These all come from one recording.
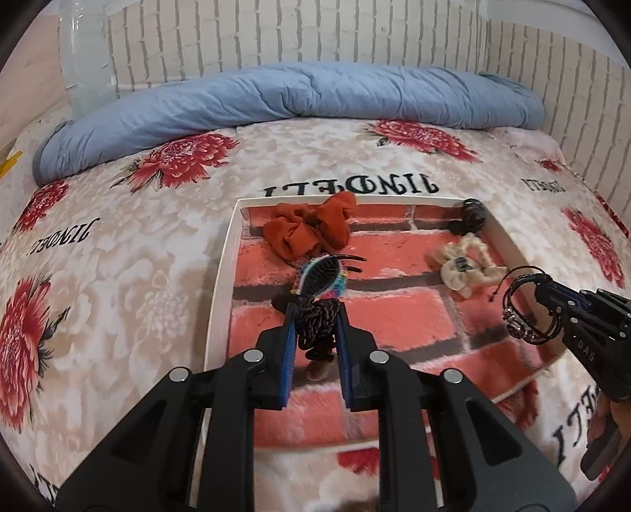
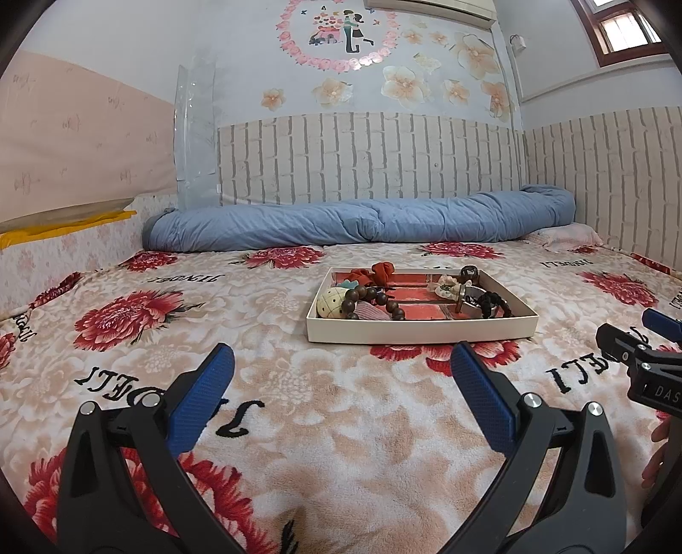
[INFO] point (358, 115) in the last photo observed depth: 121.1 centimetres
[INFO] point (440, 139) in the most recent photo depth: 124.8 centimetres
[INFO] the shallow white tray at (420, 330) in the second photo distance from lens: 31.3 centimetres
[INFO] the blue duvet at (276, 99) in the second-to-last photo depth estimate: 52.5 centimetres
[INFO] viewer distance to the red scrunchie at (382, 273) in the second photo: 47.7 centimetres
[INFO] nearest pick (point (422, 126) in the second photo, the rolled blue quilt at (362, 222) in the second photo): the rolled blue quilt at (362, 222) in the second photo
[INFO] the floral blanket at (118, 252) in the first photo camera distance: 24.4 centimetres
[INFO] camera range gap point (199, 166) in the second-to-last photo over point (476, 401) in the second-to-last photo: 35.3 centimetres
